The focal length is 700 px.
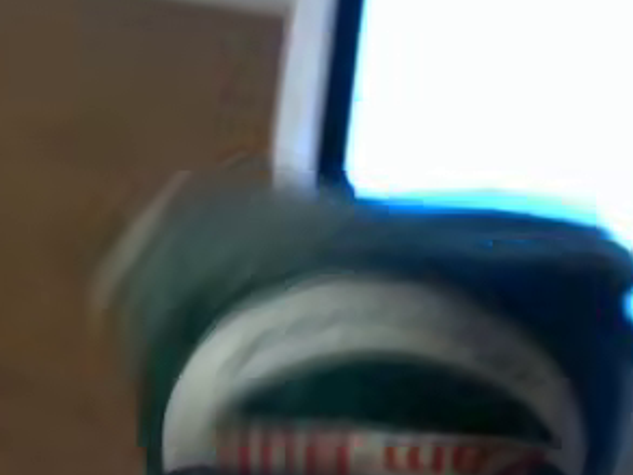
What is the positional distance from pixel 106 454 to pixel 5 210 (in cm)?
7.8

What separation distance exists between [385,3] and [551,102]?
0.033 m

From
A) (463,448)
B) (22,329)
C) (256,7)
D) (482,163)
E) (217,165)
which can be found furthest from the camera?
(256,7)

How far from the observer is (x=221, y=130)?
0.213m

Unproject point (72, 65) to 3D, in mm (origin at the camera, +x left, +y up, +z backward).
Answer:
(76, 54, -227)

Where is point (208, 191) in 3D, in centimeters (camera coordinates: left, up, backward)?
(3.0, 1.3, -20.2)

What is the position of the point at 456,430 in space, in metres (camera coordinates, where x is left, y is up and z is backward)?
(-0.018, -0.025, -0.089)

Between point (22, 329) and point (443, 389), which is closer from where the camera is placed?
point (443, 389)

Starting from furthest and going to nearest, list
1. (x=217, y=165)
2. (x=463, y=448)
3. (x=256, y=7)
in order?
(x=256, y=7), (x=217, y=165), (x=463, y=448)

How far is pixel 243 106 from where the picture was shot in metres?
0.216

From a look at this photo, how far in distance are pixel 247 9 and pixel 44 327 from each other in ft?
0.396

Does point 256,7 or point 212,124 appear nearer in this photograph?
point 212,124

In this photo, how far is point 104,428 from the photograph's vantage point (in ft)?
0.560

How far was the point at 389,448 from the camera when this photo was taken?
89 mm

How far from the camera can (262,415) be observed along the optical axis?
0.306 ft

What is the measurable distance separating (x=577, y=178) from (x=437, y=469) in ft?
0.175

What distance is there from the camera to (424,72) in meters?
0.118

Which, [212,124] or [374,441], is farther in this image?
[212,124]

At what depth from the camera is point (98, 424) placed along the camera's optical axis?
0.562ft

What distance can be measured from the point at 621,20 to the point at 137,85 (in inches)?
5.88

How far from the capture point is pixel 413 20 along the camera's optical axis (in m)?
0.120

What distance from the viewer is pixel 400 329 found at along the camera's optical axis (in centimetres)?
9.2

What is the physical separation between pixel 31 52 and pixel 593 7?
0.178 m
